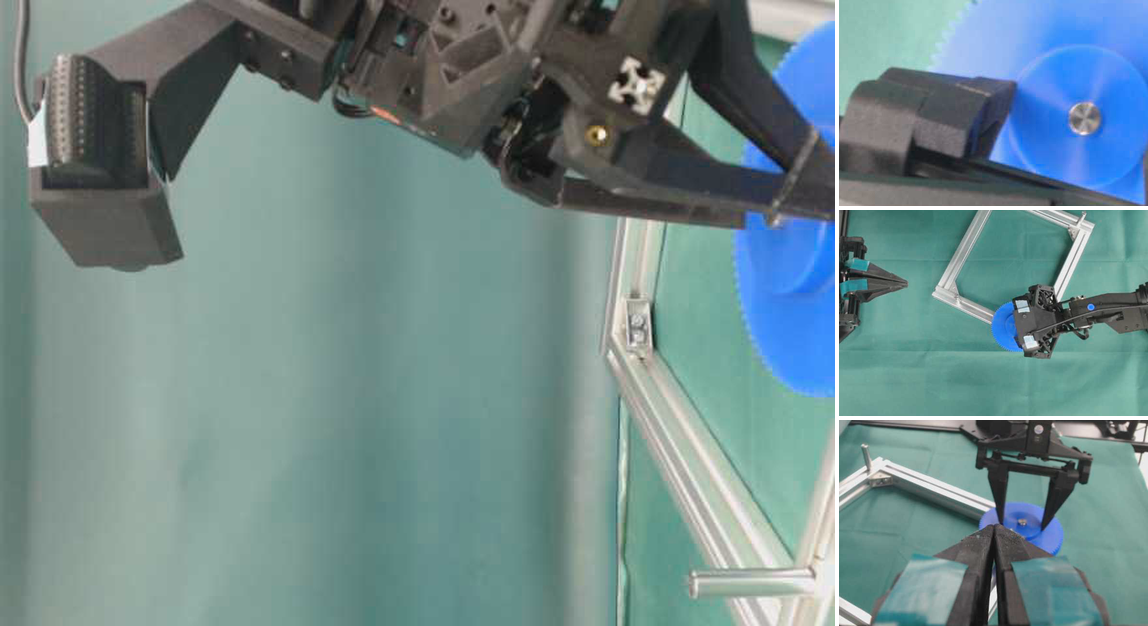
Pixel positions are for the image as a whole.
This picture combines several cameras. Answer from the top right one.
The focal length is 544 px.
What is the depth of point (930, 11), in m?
0.239
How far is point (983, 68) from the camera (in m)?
0.181
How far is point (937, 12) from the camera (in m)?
0.240
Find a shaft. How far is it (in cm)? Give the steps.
Position in the image: (1084, 118)
Opposite edges: (1084, 102), (1084, 135)
Size in the image = 135 - 102 = 33 px
True size: about 1.1 cm
Depth = focal length * true size / size in the image = 544 * 1.1 / 33 = 18.1 cm
